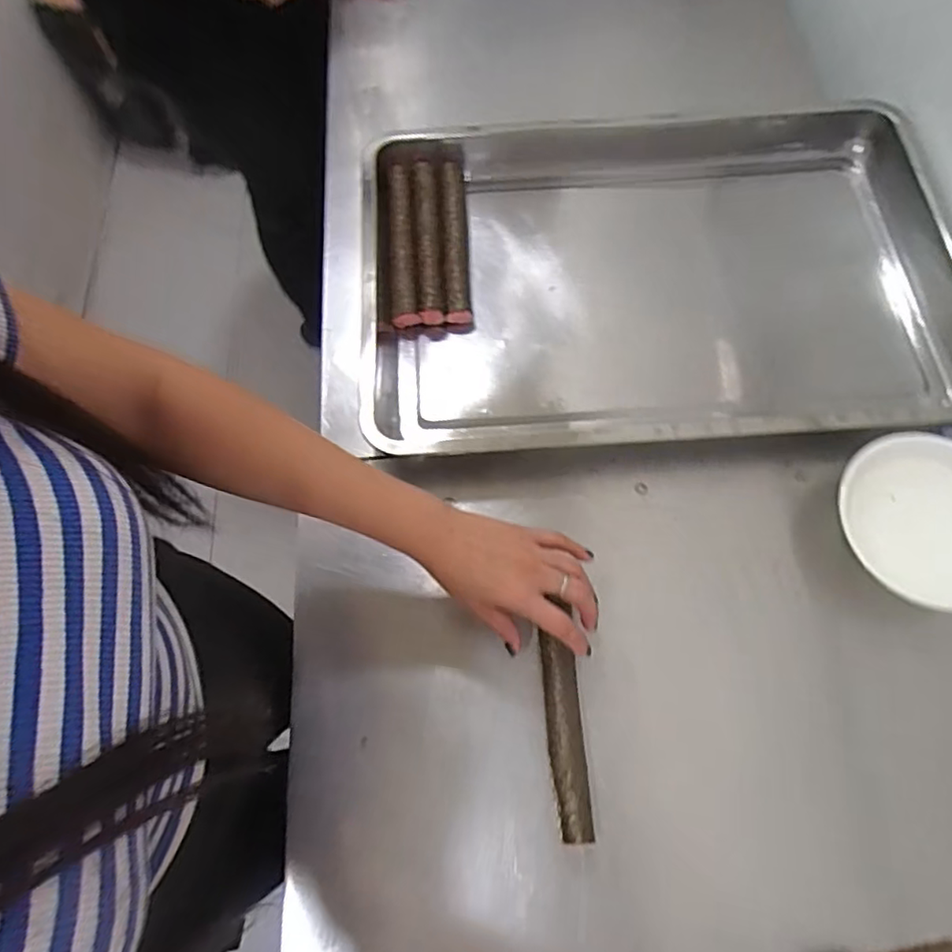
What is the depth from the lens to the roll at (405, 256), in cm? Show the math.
Opposite edges: (394, 163), (405, 328)
Physical size parallel to the image plane ≈ 17.6 cm
Size in the image = √((405 − 394)² + (328 − 163)²) = 165 px
Focal length ≈ 620 px
Distance from the camera = focal length × physical size ÷ size in the image = 620 × 17.6 ÷ 165 = 66.1 cm
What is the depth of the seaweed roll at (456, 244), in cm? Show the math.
Opposite edges: (451, 161), (459, 329)
Physical size parallel to the image plane ≈ 18.0 cm
Size in the image = √((459 − 451)² + (329 − 161)²) = 168 px
Distance from the camera = focal length × physical size ÷ size in the image = 620 × 18.0 ÷ 168 = 66.4 cm
